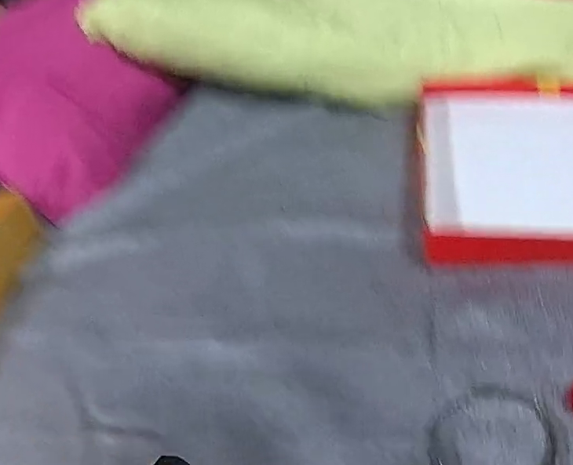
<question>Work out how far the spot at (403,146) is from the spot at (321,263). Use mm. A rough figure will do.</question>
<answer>176 mm</answer>
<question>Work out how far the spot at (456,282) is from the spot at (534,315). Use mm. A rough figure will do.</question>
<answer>55 mm</answer>
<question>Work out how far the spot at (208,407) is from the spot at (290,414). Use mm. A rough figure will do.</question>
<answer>50 mm</answer>
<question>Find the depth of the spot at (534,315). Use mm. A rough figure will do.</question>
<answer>255 mm</answer>
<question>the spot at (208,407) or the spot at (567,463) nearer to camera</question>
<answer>the spot at (567,463)</answer>
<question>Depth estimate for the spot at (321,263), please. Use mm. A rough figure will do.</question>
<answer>332 mm</answer>
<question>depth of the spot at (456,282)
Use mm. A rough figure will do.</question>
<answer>290 mm</answer>
